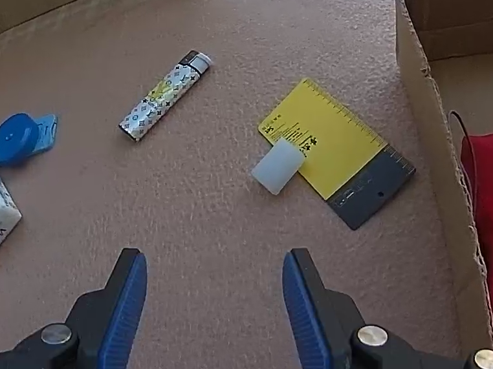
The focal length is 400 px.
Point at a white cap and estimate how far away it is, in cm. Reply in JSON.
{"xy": [284, 158], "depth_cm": 22.3}
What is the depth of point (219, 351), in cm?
19.5
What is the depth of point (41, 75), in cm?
37.9
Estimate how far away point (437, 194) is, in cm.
18.7
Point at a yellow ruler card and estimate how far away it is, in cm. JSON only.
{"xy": [338, 143], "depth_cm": 22.6}
